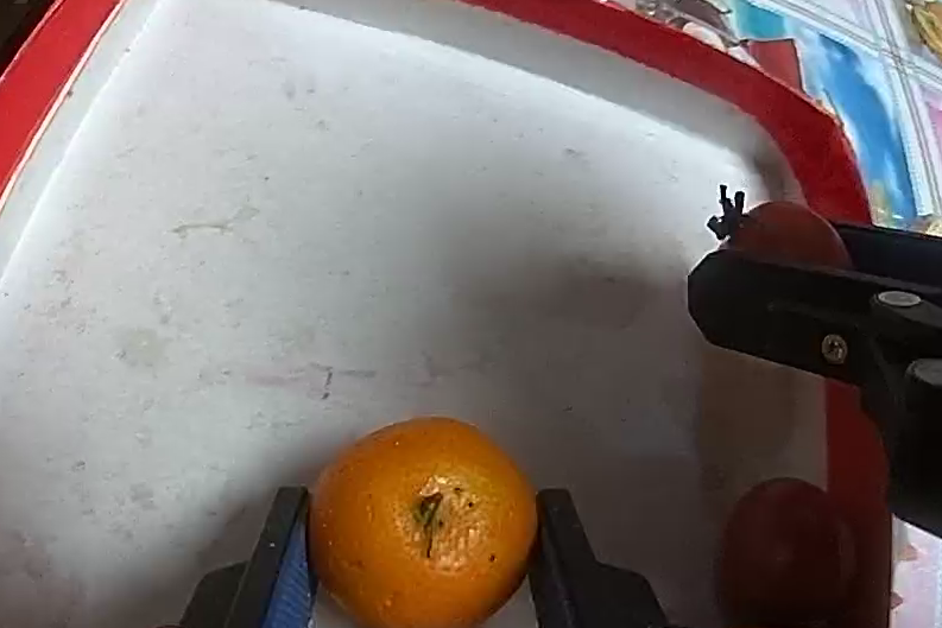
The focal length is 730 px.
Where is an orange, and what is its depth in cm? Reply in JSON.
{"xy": [421, 514], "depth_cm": 10.1}
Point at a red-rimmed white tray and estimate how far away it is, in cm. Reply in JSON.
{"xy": [302, 177], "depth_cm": 16.2}
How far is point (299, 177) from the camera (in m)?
0.161
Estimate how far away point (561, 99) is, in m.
0.189
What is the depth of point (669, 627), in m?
0.084
